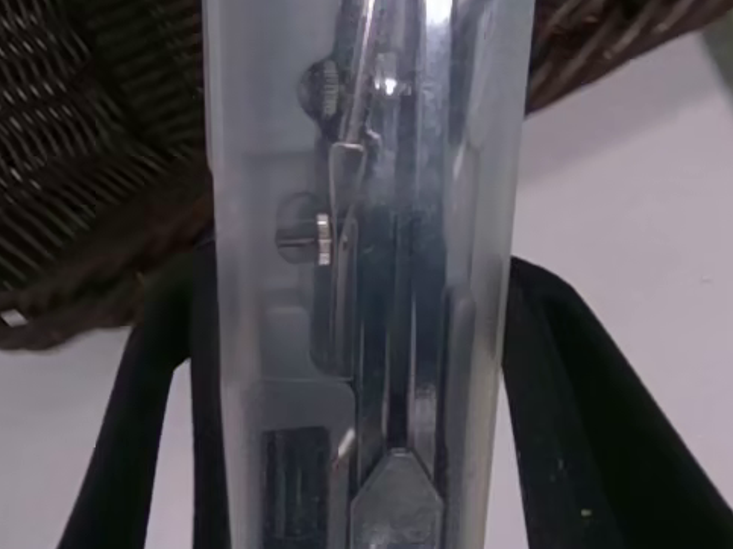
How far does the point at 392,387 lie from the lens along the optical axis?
0.14 m

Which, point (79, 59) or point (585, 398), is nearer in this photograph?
point (585, 398)

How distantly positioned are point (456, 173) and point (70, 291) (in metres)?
0.11

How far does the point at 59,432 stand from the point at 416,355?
0.23 metres

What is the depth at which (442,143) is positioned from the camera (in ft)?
0.43

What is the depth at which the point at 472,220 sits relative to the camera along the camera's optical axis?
5.31 inches

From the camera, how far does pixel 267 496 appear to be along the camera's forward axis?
5.56 inches

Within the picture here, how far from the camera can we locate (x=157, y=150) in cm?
30.3

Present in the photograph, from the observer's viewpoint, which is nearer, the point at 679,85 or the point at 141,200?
the point at 141,200

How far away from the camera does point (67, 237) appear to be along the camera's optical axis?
0.815 feet

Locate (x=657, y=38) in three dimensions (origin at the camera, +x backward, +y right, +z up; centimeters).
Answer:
(-18.7, 5.3, 4.3)

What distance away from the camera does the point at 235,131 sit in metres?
0.13

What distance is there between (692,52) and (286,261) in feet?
0.62

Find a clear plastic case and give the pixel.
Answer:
(368,70)

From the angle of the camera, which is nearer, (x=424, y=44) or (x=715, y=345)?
(x=424, y=44)

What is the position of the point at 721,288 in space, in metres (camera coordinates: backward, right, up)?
(-0.280, 0.098, -0.004)

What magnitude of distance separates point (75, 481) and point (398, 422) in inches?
9.08

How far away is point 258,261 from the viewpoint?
5.17 inches
